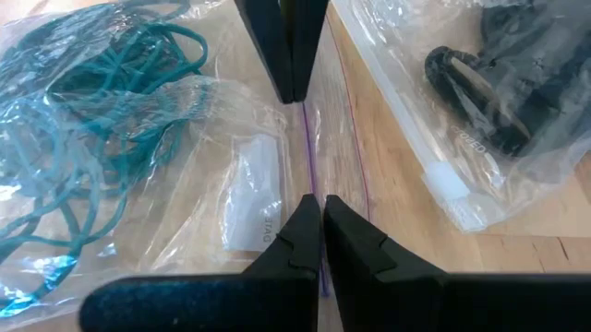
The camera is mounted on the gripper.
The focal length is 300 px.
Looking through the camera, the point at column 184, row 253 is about 11.4cm away.
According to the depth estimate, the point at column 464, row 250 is 11.2cm from the camera.
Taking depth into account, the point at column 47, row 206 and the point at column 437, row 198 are 15.3cm apart.
